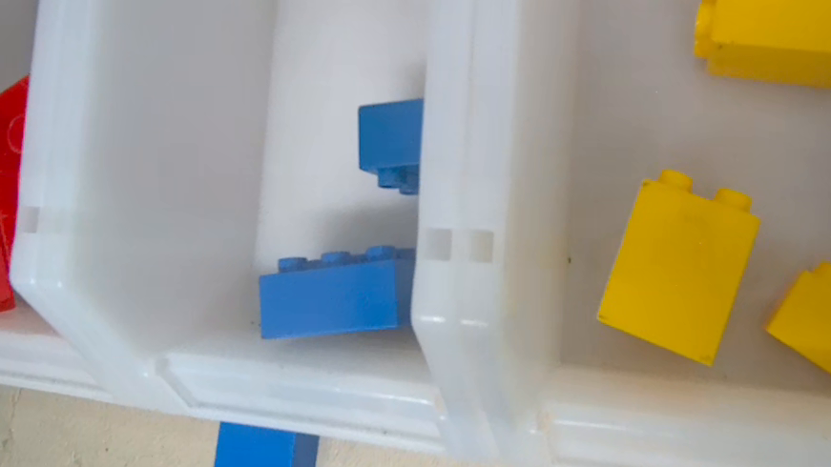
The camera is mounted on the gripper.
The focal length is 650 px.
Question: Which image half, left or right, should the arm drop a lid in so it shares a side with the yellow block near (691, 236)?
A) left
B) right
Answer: B)

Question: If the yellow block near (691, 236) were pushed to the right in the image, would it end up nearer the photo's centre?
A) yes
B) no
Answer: B)

